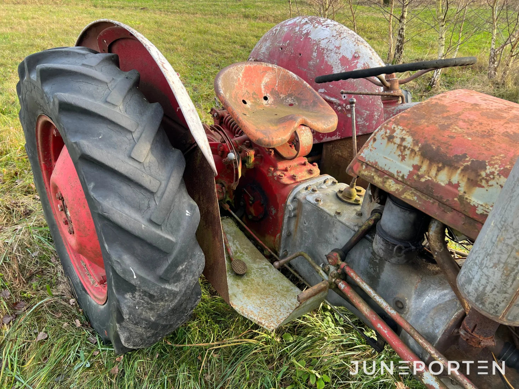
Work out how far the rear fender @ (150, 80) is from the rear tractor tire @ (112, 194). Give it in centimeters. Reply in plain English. A straight line from the rear fender @ (150, 80) to the rear tractor tire @ (112, 194) would be 56 centimeters long.
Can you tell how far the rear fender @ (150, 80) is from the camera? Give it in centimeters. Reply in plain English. The depth of the rear fender @ (150, 80) is 179 centimeters.
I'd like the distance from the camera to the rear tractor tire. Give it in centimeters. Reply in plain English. The rear tractor tire is at a depth of 146 centimeters.
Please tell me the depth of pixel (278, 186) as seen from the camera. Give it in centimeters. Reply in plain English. The camera sees pixel (278, 186) at a depth of 204 centimeters.
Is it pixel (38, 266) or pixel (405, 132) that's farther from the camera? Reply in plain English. When pixel (38, 266) and pixel (405, 132) are compared by camera distance, the farther is pixel (38, 266).
